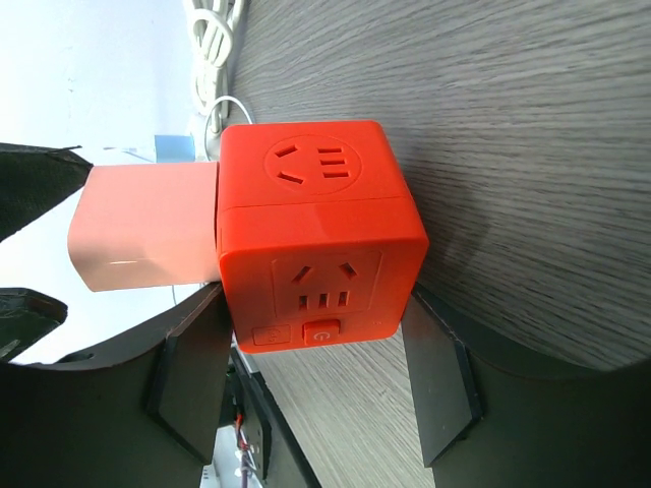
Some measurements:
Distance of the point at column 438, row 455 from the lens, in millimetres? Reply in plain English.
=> Seen from the camera, the point at column 438, row 455 lies at a depth of 100 millimetres.
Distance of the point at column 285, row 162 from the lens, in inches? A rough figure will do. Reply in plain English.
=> The point at column 285, row 162 lies at roughly 5 inches from the camera.
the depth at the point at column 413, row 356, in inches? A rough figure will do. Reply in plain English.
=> The point at column 413, row 356 sits 5 inches from the camera.
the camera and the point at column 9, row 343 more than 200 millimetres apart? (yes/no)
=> No.
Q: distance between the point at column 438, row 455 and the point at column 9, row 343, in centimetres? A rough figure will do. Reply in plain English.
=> The distance of the point at column 438, row 455 from the point at column 9, row 343 is about 11 centimetres.
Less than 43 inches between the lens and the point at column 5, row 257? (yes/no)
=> Yes.
